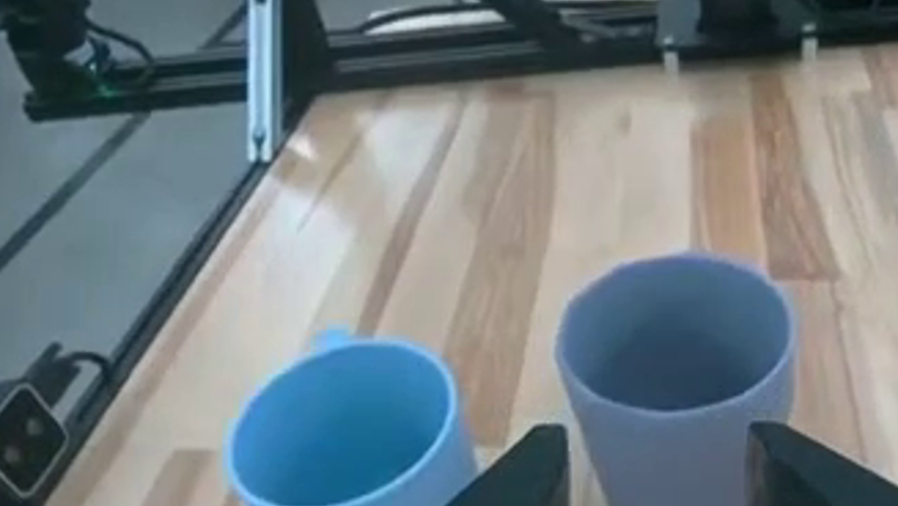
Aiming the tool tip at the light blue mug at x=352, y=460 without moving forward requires 10.6 cm to the left and 14.4 cm down.
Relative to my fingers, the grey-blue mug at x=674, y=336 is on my right.
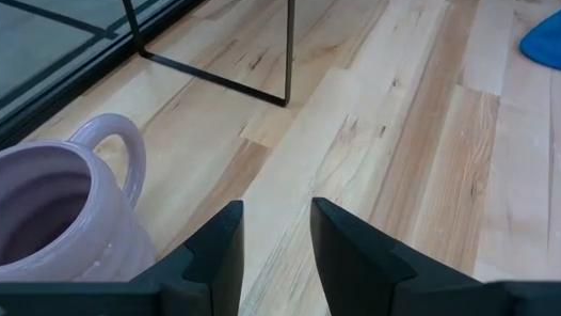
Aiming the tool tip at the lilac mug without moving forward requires 14.1 cm to the left and 5.8 cm down.
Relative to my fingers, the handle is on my left.
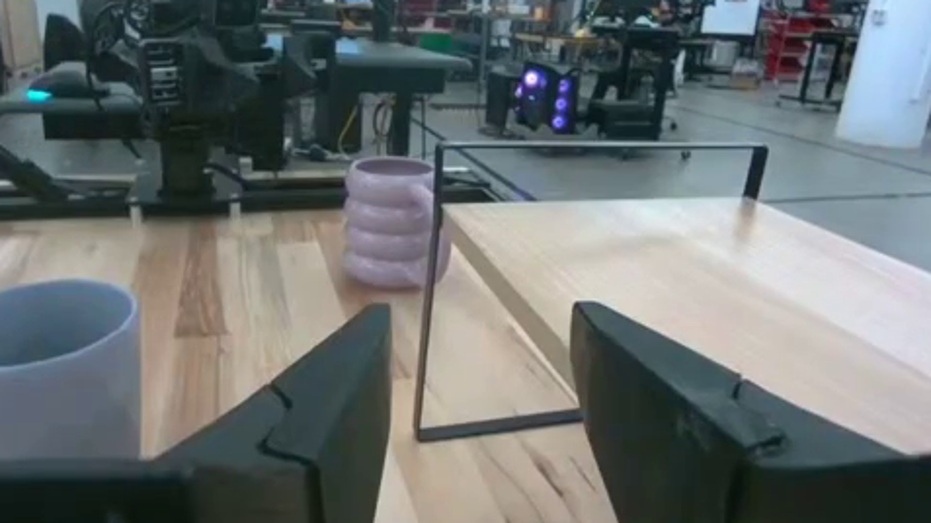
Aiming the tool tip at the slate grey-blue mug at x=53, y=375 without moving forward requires 16.7 cm to the left and 10.1 cm down.
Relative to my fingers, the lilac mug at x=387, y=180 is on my left.
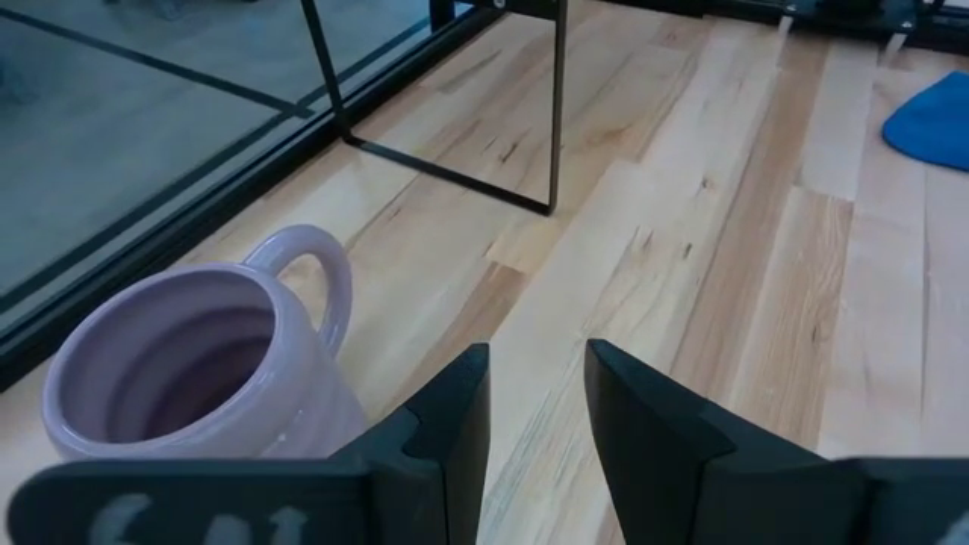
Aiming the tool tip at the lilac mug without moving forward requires 14.0 cm to the left and 5.8 cm down.
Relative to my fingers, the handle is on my left.
